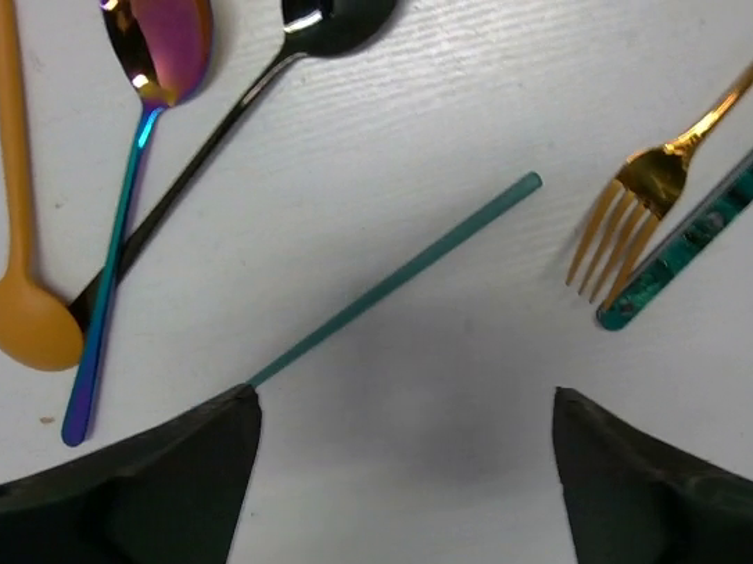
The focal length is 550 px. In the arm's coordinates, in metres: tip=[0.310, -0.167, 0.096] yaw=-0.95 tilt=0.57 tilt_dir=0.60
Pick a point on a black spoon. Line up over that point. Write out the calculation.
Black spoon: at (321, 28)
Going straight down, the gripper lands at: (409, 315)
Error right in the picture ~ -0.028 m
Error up in the picture ~ 0.106 m
Picture right, in the arm's axes = (cos(yaw), sin(yaw)) = (cos(-0.95), sin(-0.95)) = (0.582, -0.813)
Picture up, in the arm's axes = (-sin(yaw), cos(yaw)) = (0.813, 0.582)
Move = error right * picture right + error up * picture up = -0.028 * (0.582, -0.813) + 0.106 * (0.813, 0.582) = (0.070, 0.084) m
Goal = tip + move = (0.310, -0.167) + (0.070, 0.084) = (0.380, -0.083) m
Length of the move = sqrt(0.070**2 + 0.084**2) = 0.109 m
Lined up already (within 0.02 m)? 0.109 >= 0.02, so no
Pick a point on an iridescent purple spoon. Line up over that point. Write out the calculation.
Iridescent purple spoon: at (161, 38)
Going straight down, the gripper lands at: (409, 315)
Error right in the picture ~ -0.079 m
Error up in the picture ~ 0.101 m
Picture right, in the arm's axes = (cos(yaw), sin(yaw)) = (cos(-0.95), sin(-0.95)) = (0.582, -0.813)
Picture up, in the arm's axes = (-sin(yaw), cos(yaw)) = (0.813, 0.582)
Move = error right * picture right + error up * picture up = -0.079 * (0.582, -0.813) + 0.101 * (0.813, 0.582) = (0.036, 0.123) m
Goal = tip + move = (0.310, -0.167) + (0.036, 0.123) = (0.346, -0.044) m
Length of the move = sqrt(0.036**2 + 0.123**2) = 0.128 m
Lined up already (within 0.02 m)? 0.128 >= 0.02, so no
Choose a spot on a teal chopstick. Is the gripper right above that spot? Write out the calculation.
Teal chopstick: at (531, 180)
Going straight down, the gripper lands at: (409, 315)
Error right in the picture ~ 0.048 m
Error up in the picture ~ 0.055 m
Picture right, in the arm's axes = (cos(yaw), sin(yaw)) = (cos(-0.95), sin(-0.95)) = (0.582, -0.813)
Picture up, in the arm's axes = (-sin(yaw), cos(yaw)) = (0.813, 0.582)
Move = error right * picture right + error up * picture up = 0.048 * (0.582, -0.813) + 0.055 * (0.813, 0.582) = (0.073, -0.007) m
Goal = tip + move = (0.310, -0.167) + (0.073, -0.007) = (0.383, -0.174) m
Length of the move = sqrt(0.073**2 + (-0.007)**2) = 0.073 m
Lined up (within 0.02 m)? 0.073 >= 0.02, so no
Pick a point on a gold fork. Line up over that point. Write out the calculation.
Gold fork: at (642, 193)
Going straight down, the gripper lands at: (409, 315)
Error right in the picture ~ 0.091 m
Error up in the picture ~ 0.050 m
Picture right, in the arm's axes = (cos(yaw), sin(yaw)) = (cos(-0.95), sin(-0.95)) = (0.582, -0.813)
Picture up, in the arm's axes = (-sin(yaw), cos(yaw)) = (0.813, 0.582)
Move = error right * picture right + error up * picture up = 0.091 * (0.582, -0.813) + 0.050 * (0.813, 0.582) = (0.094, -0.045) m
Goal = tip + move = (0.310, -0.167) + (0.094, -0.045) = (0.404, -0.212) m
Length of the move = sqrt(0.094**2 + (-0.045)**2) = 0.104 m
Lined up already (within 0.02 m)? 0.104 >= 0.02, so no
